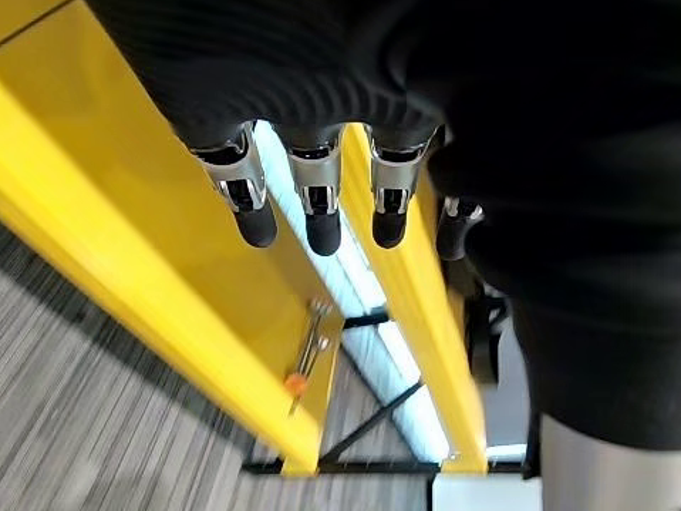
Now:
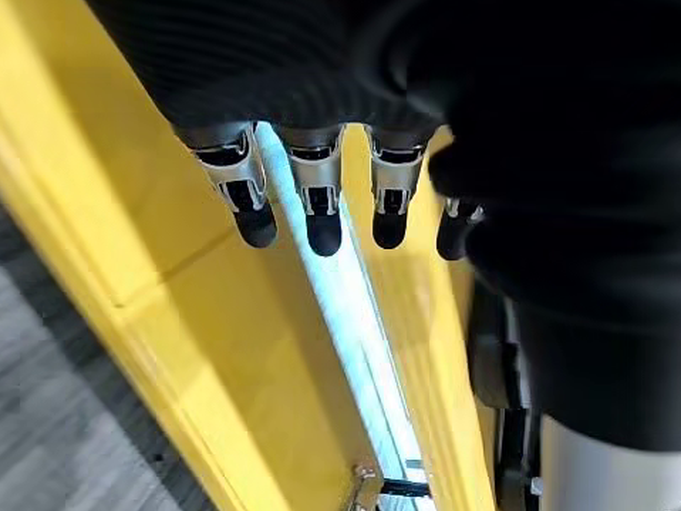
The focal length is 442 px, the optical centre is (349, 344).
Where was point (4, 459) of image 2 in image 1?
out of view
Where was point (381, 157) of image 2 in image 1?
on the gripper
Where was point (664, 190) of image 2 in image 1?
on the gripper
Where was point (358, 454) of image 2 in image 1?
[313, 294]
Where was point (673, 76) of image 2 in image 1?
on the gripper
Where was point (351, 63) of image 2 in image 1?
on the gripper
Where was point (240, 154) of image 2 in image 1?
on the gripper
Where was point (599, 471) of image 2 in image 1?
on the gripper
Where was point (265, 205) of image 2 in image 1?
on the gripper
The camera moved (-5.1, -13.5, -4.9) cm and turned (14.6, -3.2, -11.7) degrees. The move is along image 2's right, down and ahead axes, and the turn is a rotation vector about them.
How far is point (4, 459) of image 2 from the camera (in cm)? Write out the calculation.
In image 1: out of view, so can't triangulate
Depth ≈ 53.1 cm
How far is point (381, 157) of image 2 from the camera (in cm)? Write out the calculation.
In image 1: it moves with the camera, so can't triangulate
Depth ≈ 14.5 cm
